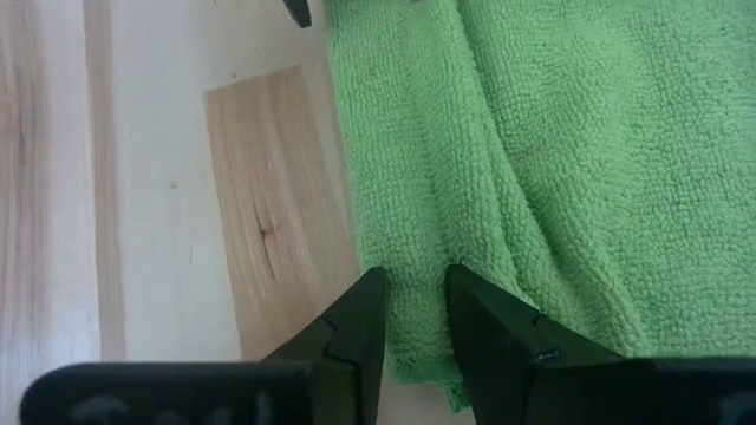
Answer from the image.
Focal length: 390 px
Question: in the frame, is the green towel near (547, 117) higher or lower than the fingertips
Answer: higher

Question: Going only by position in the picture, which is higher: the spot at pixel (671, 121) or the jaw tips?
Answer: the spot at pixel (671, 121)

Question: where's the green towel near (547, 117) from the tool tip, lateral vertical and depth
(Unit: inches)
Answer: right 1.7 inches, up 1.7 inches and forward 1.0 inches

